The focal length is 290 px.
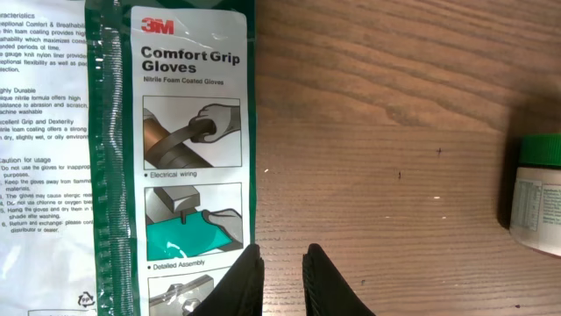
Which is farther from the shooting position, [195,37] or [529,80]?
[529,80]

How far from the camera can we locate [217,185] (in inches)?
6.26

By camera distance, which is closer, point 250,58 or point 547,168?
point 250,58

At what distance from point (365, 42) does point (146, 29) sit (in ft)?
0.44

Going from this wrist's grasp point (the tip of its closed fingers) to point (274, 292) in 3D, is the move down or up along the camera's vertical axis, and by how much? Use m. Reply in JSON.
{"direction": "down", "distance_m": 0.056}

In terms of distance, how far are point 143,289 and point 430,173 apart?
0.671 feet

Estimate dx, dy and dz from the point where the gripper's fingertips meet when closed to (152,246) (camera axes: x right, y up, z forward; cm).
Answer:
(-6.7, -1.2, 5.3)

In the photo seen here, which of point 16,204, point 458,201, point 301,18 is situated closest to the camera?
point 16,204

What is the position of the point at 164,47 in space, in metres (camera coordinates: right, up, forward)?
(-0.062, 0.058, 0.148)

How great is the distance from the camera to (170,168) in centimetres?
15.1

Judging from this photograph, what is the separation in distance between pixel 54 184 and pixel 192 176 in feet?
0.21

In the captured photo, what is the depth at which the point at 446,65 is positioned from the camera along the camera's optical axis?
21.1 centimetres

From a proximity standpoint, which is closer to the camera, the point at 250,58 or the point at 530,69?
the point at 250,58

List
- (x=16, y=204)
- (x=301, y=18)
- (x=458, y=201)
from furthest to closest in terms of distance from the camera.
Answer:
1. (x=458, y=201)
2. (x=301, y=18)
3. (x=16, y=204)

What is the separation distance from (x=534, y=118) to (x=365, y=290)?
0.661ft

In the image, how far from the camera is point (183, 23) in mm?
152

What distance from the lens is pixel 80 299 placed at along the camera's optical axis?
14.5 centimetres

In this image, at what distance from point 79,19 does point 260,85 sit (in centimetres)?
9.8

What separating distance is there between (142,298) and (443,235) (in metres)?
0.21

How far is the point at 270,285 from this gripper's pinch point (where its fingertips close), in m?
0.11

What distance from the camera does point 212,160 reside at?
0.16 metres

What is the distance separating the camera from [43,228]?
0.461ft

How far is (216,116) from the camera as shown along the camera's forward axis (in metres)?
0.16

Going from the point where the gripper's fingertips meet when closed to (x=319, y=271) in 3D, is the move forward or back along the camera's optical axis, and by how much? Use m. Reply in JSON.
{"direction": "back", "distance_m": 0.022}

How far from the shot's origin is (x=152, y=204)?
0.485 feet

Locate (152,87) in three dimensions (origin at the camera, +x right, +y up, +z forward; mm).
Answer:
(-68, 37, 147)

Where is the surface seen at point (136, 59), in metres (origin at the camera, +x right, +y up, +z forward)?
(-0.075, 0.051, 0.145)
